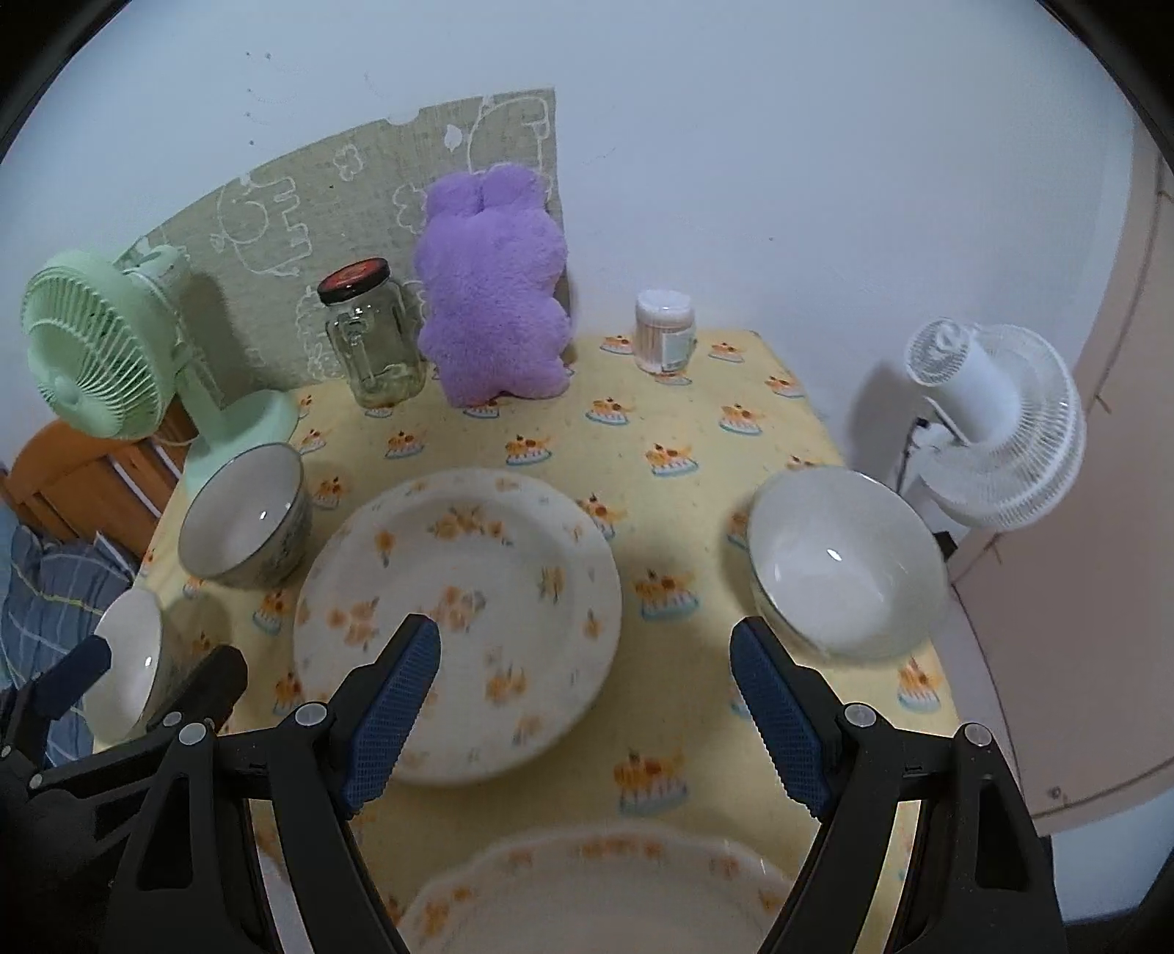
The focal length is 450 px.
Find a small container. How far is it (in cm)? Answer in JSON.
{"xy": [664, 329], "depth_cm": 38.7}
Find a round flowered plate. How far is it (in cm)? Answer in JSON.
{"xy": [459, 620], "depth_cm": 27.2}
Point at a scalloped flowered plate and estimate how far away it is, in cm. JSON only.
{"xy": [594, 891], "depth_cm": 15.4}
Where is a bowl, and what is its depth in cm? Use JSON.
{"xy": [242, 514], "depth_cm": 29.4}
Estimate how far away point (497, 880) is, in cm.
14.4
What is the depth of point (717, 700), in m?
0.232
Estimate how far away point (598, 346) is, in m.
0.461
